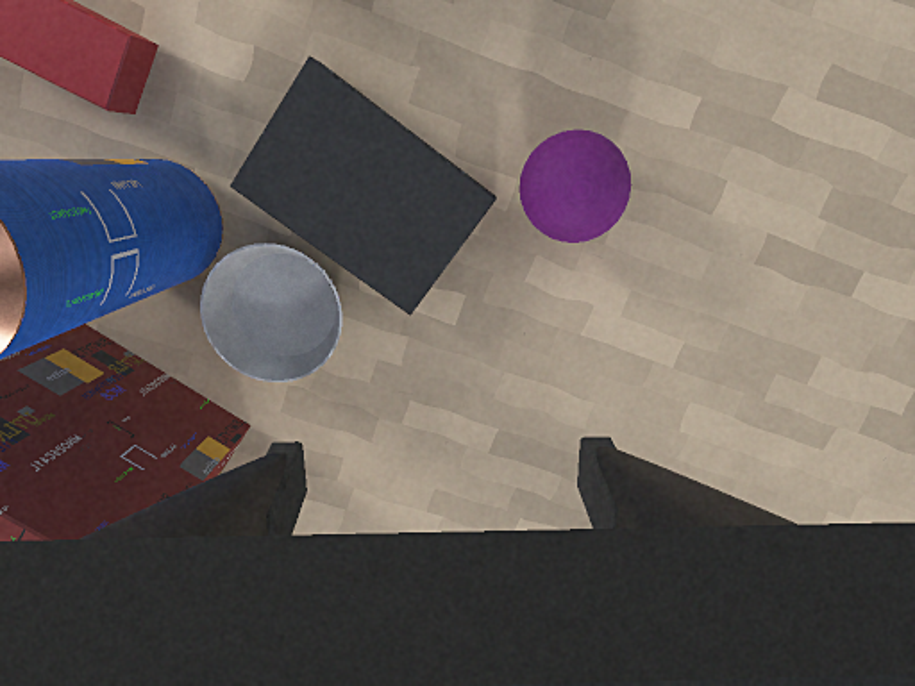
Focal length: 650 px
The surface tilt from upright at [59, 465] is 0°.
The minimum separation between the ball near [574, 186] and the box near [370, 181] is 0.9 centimetres.
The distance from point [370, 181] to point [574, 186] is 8.0 centimetres.
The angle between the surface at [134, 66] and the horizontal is 90°.
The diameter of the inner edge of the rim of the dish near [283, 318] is 5.8 centimetres.
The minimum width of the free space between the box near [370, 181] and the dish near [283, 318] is 0.5 centimetres.
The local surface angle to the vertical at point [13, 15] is 90°.
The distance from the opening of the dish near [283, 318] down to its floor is 1.8 centimetres.
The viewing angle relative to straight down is 16°.
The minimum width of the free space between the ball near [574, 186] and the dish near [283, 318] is 8.3 centimetres.
